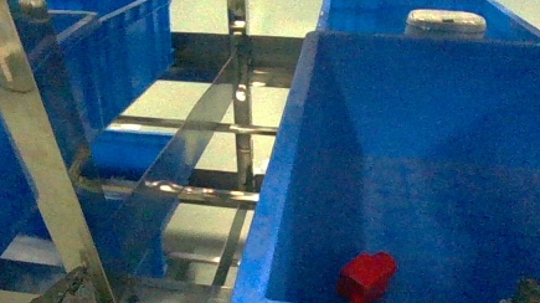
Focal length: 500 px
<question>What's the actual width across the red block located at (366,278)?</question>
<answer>My estimate is 6.0 cm.</answer>
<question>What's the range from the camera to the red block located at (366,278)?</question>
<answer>The camera is 45.0 cm from the red block located at (366,278).</answer>
